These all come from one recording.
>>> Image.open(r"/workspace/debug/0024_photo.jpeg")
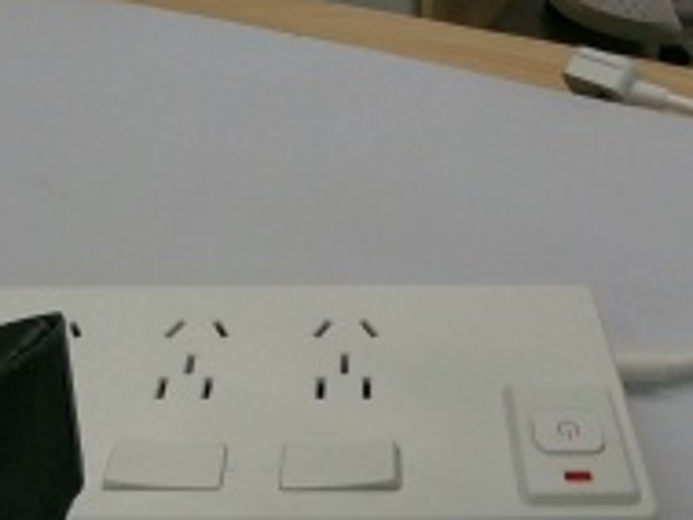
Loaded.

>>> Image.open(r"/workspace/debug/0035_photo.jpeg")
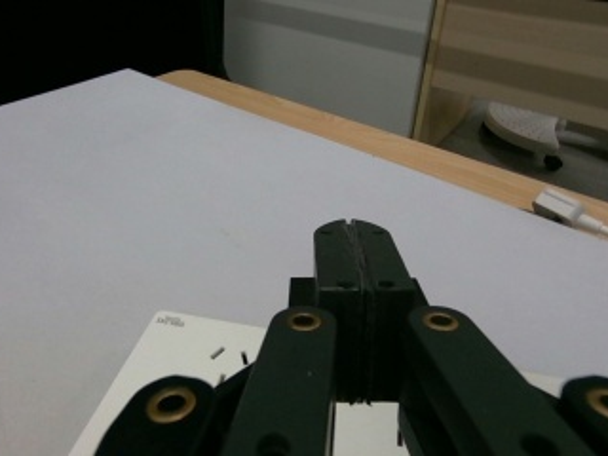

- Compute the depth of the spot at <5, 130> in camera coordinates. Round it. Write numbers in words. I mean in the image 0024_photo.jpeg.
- fifteen inches
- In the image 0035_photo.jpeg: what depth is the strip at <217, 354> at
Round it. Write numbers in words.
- eight inches
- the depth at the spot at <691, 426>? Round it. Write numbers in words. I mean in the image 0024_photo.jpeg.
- nine inches
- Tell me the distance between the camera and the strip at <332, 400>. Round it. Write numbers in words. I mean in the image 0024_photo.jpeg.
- eight inches
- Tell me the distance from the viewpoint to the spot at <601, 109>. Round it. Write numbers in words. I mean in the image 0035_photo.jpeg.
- forty-six inches
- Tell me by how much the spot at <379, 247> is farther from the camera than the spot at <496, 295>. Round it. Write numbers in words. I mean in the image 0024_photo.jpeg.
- two inches
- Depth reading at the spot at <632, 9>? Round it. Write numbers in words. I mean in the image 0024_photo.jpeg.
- sixty-eight inches
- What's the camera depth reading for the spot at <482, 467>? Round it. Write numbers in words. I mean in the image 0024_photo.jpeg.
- eight inches
